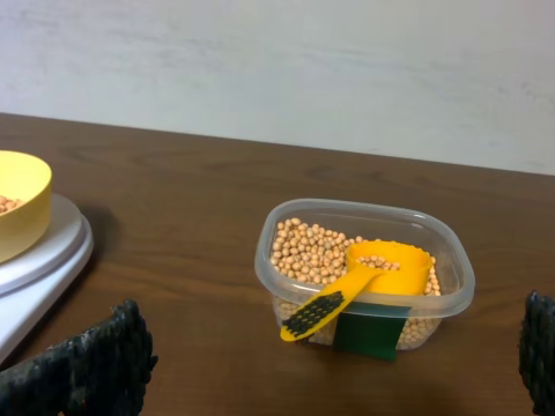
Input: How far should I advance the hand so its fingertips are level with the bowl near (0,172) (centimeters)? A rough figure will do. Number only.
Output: 22
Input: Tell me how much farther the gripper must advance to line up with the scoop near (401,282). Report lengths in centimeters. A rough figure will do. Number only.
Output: 15
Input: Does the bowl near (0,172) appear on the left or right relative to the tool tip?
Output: left
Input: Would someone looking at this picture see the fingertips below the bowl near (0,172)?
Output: yes
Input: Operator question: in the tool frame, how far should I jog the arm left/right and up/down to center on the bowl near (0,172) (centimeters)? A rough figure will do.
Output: 27 to the left and 3 down
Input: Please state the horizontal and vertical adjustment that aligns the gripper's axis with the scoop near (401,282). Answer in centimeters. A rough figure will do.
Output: 5 to the right and 9 down
